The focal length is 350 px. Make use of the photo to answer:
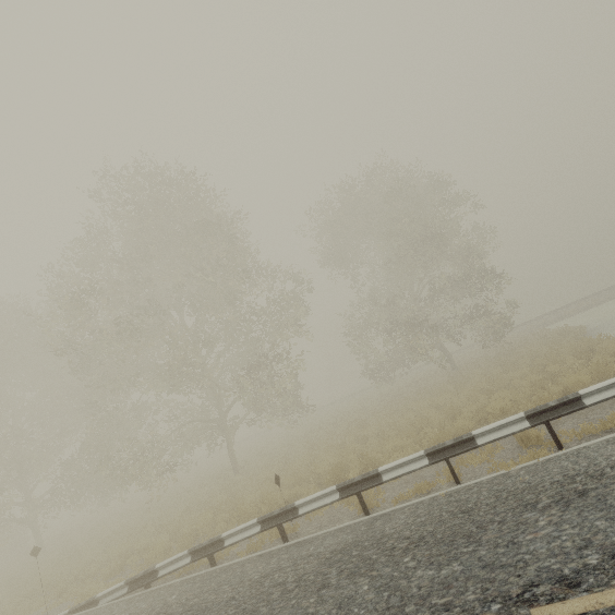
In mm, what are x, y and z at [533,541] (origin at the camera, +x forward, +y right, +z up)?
(3998, 2643, -2720)

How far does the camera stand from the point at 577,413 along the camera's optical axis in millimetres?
7880

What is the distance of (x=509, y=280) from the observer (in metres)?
20.5

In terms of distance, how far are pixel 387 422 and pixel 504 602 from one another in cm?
1273

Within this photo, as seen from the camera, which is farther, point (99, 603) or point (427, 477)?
point (99, 603)

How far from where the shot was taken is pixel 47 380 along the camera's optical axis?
24911mm

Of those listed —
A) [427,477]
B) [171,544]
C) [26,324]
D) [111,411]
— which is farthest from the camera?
[26,324]

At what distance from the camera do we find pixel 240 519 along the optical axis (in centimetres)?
991

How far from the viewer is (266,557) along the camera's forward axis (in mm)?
7173

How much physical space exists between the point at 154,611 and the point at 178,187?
55.6 ft

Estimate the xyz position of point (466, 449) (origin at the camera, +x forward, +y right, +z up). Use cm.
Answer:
(661, 306, -272)

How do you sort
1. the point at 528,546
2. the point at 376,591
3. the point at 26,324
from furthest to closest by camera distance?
1. the point at 26,324
2. the point at 376,591
3. the point at 528,546

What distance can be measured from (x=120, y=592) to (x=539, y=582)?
9801mm

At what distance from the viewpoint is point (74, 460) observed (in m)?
21.4

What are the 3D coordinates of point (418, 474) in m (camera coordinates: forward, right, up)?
(8.54, 2.74, -4.11)

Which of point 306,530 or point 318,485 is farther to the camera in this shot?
point 318,485

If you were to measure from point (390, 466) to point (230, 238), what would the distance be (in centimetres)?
1407

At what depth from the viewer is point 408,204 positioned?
84.8 ft

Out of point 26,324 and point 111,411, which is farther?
point 26,324

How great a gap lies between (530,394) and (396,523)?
7.49 m

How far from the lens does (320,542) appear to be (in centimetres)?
674

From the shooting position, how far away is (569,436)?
677 cm

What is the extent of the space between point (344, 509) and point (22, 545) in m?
32.9
